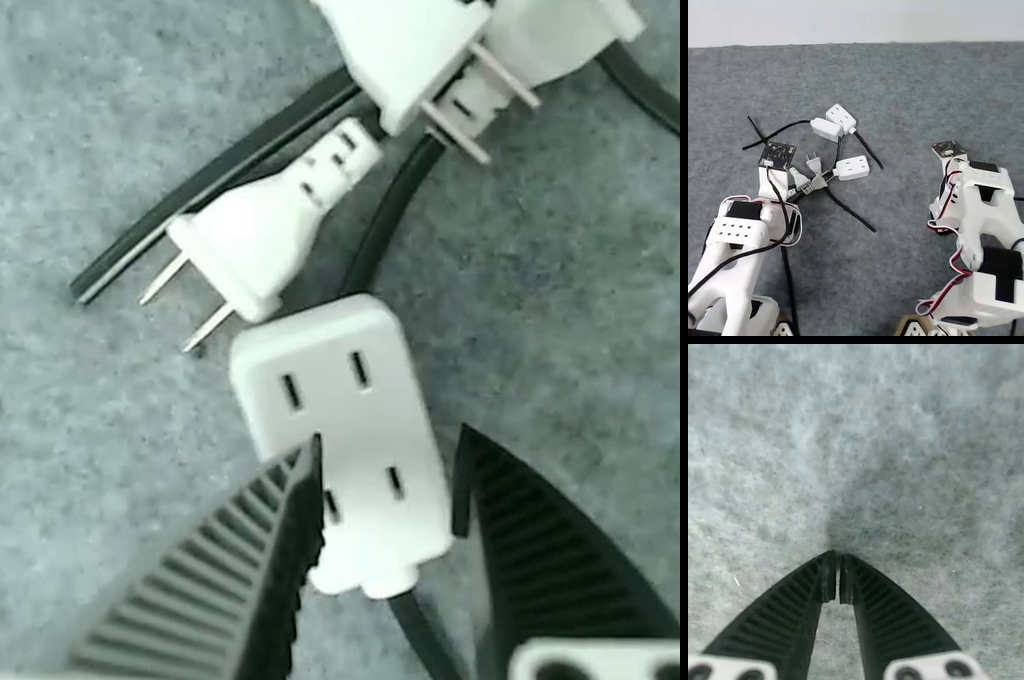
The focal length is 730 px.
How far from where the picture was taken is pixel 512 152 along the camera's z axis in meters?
0.139

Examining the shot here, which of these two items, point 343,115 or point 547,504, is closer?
point 547,504

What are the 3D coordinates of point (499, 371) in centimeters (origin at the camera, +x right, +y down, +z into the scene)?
(3.2, 0.6, 14.5)

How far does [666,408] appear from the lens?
0.471ft

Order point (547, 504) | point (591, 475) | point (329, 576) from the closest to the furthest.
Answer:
point (547, 504)
point (329, 576)
point (591, 475)

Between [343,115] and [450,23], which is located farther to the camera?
[343,115]

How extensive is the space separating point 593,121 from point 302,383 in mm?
76

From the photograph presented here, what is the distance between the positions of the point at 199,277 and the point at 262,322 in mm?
15

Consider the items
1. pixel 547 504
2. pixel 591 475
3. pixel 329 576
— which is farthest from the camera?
pixel 591 475

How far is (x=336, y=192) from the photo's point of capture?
5.19 inches

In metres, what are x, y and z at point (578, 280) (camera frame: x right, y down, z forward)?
(0.047, -0.012, 0.142)

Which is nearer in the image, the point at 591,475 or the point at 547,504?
the point at 547,504

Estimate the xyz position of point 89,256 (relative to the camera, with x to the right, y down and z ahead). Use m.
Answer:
(-0.048, -0.016, 0.147)

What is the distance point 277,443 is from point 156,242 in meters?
0.051

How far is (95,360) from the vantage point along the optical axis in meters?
0.150

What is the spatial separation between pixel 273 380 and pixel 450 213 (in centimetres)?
5.0

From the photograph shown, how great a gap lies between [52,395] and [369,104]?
8.5cm

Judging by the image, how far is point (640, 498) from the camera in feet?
0.480

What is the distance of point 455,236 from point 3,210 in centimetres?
8.7

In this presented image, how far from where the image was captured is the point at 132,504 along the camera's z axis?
0.153m

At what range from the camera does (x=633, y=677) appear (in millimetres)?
70

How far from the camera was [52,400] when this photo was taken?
15.2cm

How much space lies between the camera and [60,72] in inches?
5.61
